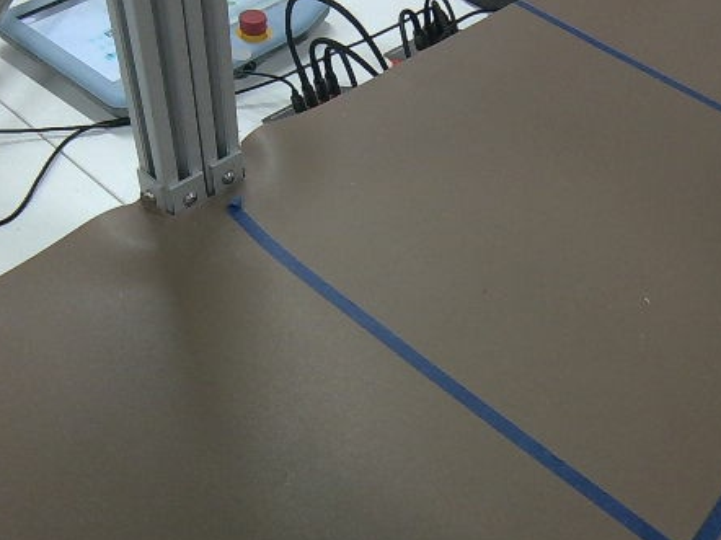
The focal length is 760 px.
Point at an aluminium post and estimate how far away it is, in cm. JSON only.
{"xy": [183, 56], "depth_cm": 44.5}
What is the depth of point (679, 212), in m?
0.57
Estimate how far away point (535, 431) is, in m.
0.43
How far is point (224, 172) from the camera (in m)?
0.52
